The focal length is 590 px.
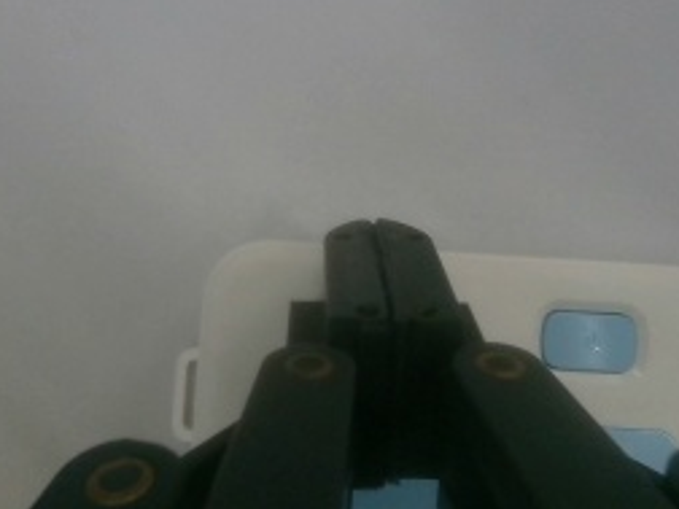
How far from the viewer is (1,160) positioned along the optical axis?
0.14 meters

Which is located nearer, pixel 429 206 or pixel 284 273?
pixel 284 273

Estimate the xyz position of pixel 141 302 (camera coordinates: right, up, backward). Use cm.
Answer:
(-4.8, -1.2, -14.1)

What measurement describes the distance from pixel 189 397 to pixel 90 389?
24mm

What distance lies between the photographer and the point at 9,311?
139mm

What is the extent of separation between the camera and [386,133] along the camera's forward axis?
5.68 inches

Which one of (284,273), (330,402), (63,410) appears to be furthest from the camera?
(63,410)

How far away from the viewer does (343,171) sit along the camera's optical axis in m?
0.14

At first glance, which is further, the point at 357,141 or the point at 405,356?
the point at 357,141

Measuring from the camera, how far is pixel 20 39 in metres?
0.14

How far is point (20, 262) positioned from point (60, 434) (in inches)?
1.68

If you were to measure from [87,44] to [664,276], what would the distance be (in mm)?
140

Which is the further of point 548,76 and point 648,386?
point 548,76

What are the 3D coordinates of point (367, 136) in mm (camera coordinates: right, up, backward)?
(7, 29, -144)

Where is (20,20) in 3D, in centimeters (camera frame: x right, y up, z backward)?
(-8.0, 5.9, -14.1)

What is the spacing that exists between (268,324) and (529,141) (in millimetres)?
81

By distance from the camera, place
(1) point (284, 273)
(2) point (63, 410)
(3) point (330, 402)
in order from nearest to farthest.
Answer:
(3) point (330, 402), (1) point (284, 273), (2) point (63, 410)

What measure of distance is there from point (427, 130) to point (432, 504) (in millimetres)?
86

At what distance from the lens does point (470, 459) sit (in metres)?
0.07

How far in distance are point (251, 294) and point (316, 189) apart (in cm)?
4.0

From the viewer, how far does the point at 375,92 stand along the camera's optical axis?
14.4cm

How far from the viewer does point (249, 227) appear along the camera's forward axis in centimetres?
14.2

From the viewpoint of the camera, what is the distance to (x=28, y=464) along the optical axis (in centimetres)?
13.9
